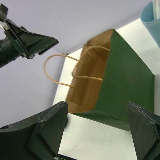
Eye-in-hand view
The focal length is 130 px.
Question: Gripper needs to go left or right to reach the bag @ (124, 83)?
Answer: right

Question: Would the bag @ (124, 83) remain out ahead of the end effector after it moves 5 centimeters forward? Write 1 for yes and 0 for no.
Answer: 1

